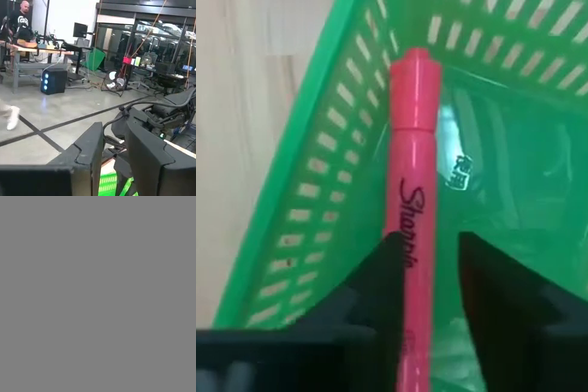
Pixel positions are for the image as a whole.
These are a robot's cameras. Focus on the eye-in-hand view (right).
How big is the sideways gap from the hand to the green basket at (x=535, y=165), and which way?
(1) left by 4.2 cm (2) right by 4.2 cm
2
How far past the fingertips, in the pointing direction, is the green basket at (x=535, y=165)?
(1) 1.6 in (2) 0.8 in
1
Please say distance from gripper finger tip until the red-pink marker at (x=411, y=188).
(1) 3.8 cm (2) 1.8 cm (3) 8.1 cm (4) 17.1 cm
2
